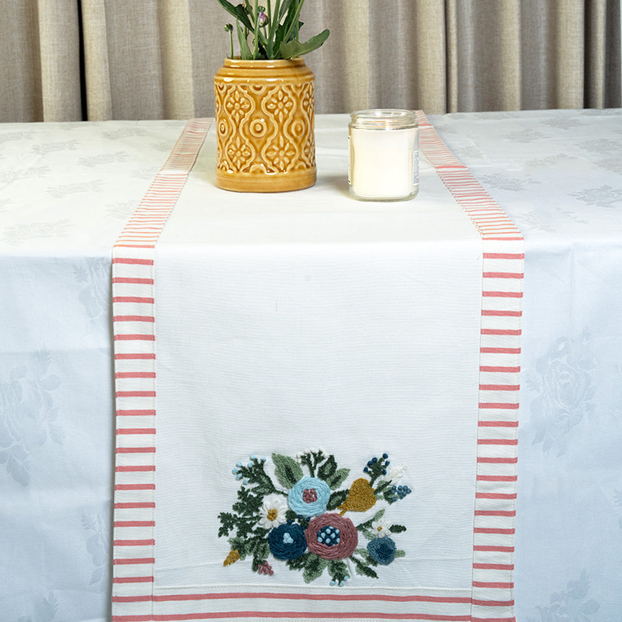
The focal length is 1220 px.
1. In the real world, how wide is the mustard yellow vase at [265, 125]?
That'd be about 3.8 in.
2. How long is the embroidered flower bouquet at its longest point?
It's 6.5 in long.
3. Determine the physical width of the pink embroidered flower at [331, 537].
The pink embroidered flower at [331, 537]: about 1.9 in.
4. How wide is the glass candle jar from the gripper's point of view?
roughly 2.6 in
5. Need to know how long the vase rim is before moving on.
It comes to about 3.1 in.
